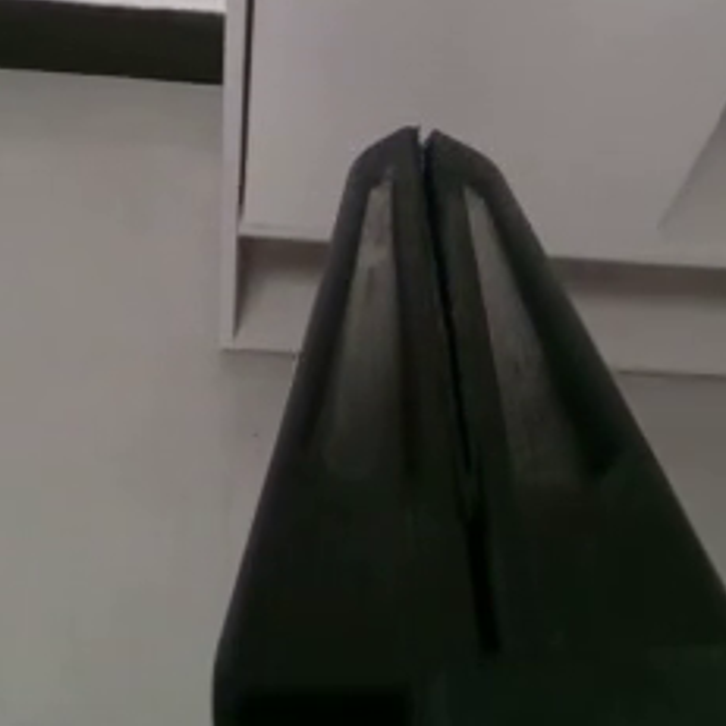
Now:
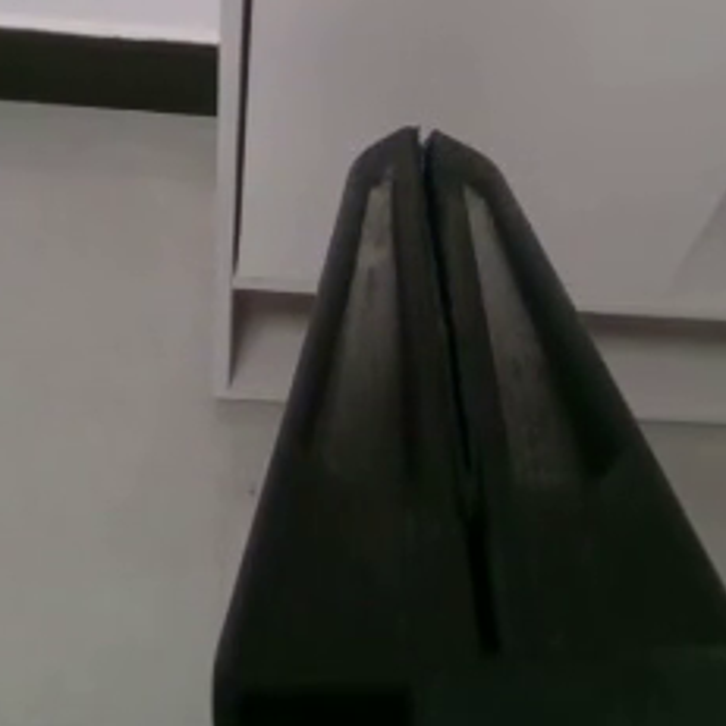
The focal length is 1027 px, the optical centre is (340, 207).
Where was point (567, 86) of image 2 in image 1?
[556, 30]
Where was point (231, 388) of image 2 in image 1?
[235, 338]
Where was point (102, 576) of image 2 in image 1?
[111, 517]
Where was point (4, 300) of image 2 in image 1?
[15, 258]
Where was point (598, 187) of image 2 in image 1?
[587, 131]
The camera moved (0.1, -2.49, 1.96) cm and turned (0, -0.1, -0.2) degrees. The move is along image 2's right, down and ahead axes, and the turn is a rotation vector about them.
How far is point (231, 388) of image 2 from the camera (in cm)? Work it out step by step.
In image 1: (235, 338)
Lens distortion: small
Corrected for the turn = (235, 338) rotated by (0, 0.1, 0.2) degrees = (236, 338)
Disparity in y = 338 − 388 = -50 px
Pixels from centre = 338 − 207 = 131 px
Depth = (focal length × move down − pixels from centre × move ahead) / disparity = (1027 × (-2.49) − 131 × 1.96) / (-50) = (-2557.23 − 256.76) / (-50) = -2813.99 / (-50) = 56.3 cm
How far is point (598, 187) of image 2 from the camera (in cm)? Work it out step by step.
In image 1: (587, 131)
Lens distortion: small
Corrected for the turn = (587, 131) rotated by (0, 0.1, 0.2) degrees = (589, 132)
Disparity in y = 132 − 187 = -55 px
Pixels from centre = 132 − 207 = -75 px
Depth = (focal length × move down − pixels from centre × move ahead) / disparity = (1027 × (-2.49) − (-75) × 1.96) / (-55) = (-2557.23 − (-147)) / (-55) = -2410.23 / (-55) = 43.8 cm
